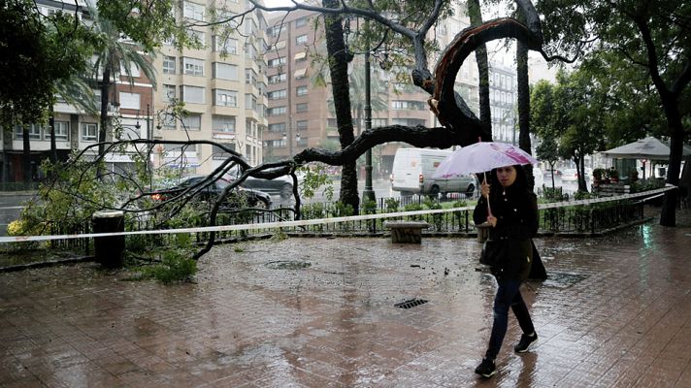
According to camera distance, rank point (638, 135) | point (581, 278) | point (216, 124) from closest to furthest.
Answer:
point (581, 278)
point (638, 135)
point (216, 124)

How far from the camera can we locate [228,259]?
10195 mm

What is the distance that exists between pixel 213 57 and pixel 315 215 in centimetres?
4135

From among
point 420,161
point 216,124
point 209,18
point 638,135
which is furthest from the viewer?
point 216,124

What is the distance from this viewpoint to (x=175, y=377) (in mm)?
4168

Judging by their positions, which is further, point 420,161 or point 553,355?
point 420,161

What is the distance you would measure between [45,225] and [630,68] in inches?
779

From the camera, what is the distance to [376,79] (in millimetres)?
60500

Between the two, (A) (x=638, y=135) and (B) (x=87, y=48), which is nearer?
(B) (x=87, y=48)

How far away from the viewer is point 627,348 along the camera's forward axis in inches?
189

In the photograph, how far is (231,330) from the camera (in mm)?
5465

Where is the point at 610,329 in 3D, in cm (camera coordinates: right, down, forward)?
(275, 140, 538)

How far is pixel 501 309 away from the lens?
14.1 feet

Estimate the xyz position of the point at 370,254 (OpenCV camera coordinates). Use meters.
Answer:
(0.51, 1.25, 10.66)

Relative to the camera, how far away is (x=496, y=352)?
13.8 ft

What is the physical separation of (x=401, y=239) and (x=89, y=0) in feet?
85.8

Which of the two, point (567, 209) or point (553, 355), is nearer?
point (553, 355)

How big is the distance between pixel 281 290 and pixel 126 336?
250 cm

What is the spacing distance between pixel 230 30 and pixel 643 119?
55.3 ft

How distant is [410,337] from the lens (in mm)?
5188

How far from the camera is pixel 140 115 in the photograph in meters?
46.7

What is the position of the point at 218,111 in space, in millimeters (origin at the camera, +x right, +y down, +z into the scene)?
(-12604, -8258, 51688)

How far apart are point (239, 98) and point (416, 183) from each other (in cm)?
2985
